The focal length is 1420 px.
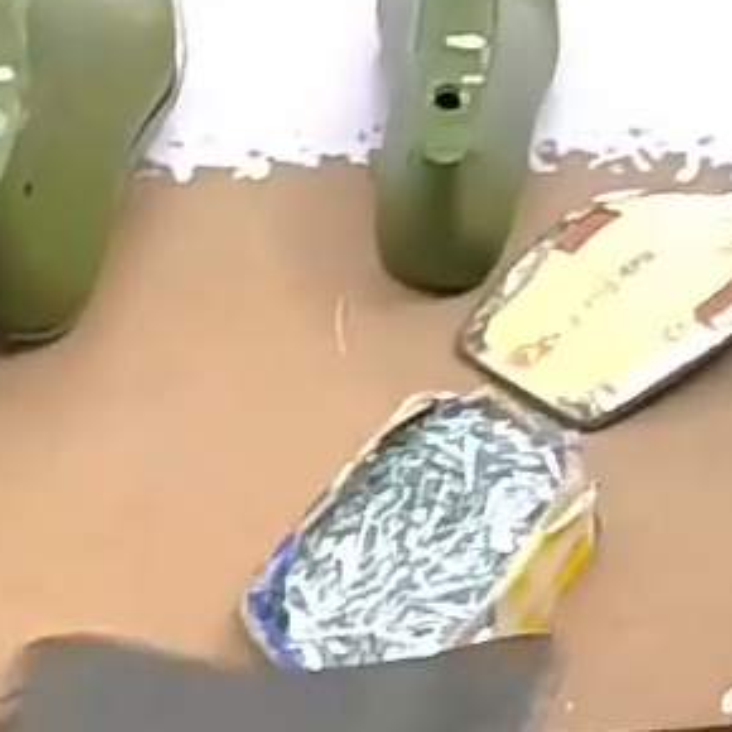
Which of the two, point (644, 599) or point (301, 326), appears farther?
point (301, 326)

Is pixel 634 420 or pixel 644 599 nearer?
pixel 644 599

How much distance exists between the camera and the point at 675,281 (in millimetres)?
548

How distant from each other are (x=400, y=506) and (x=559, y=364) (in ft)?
0.30

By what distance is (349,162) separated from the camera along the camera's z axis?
625 millimetres

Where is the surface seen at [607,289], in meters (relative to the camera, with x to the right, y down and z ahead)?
(0.089, -0.028, 0.546)

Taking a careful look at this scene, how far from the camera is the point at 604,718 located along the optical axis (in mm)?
448

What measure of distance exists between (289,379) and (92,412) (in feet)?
0.25

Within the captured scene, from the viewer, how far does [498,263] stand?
0.57 meters

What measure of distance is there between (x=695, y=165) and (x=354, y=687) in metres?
0.31

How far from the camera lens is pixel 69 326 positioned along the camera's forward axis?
55.0cm

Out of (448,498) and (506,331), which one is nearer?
(448,498)

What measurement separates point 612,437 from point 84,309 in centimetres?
20.8

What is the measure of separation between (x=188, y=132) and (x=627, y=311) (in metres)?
0.22

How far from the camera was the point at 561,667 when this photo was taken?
18.13 inches

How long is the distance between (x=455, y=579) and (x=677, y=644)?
0.243ft

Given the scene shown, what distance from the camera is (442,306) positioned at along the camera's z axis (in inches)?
22.10

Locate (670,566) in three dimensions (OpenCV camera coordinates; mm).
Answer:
(101, 68, 485)

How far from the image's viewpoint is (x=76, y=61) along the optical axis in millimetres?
535

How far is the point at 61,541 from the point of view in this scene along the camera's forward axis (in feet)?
1.64

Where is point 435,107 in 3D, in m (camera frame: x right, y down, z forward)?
(0.025, -0.094, 0.529)
